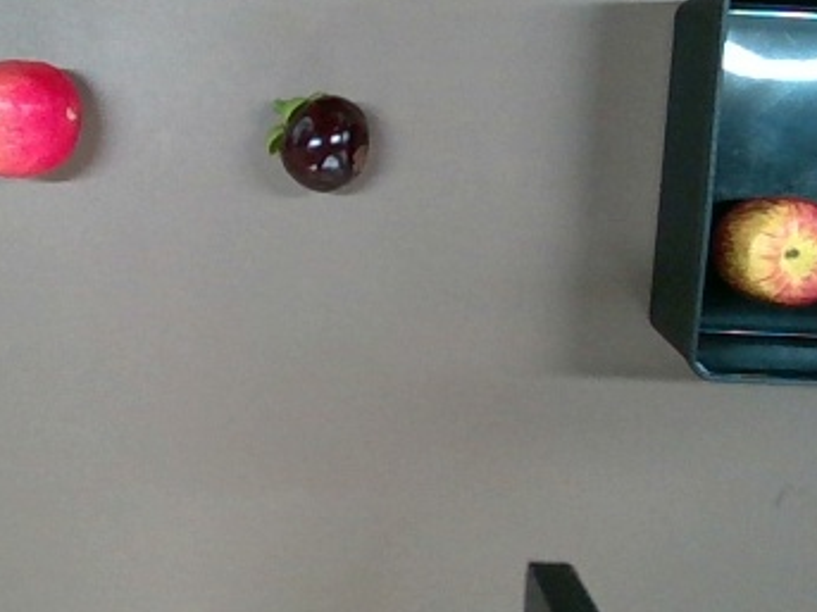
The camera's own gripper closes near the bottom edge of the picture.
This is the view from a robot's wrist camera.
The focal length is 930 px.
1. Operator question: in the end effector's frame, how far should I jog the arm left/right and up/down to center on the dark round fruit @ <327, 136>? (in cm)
2.0 cm to the right / 10.2 cm up
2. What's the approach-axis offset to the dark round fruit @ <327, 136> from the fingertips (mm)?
421 mm
